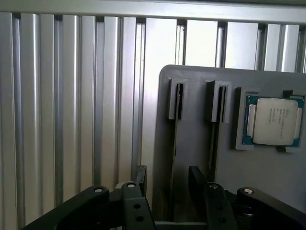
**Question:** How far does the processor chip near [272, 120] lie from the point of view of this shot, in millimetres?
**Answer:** 169 millimetres

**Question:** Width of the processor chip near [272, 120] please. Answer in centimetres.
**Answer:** 5.2 centimetres

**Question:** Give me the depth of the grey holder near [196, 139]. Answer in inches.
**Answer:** 7.2 inches

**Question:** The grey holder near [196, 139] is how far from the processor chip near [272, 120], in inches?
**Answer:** 2.8 inches

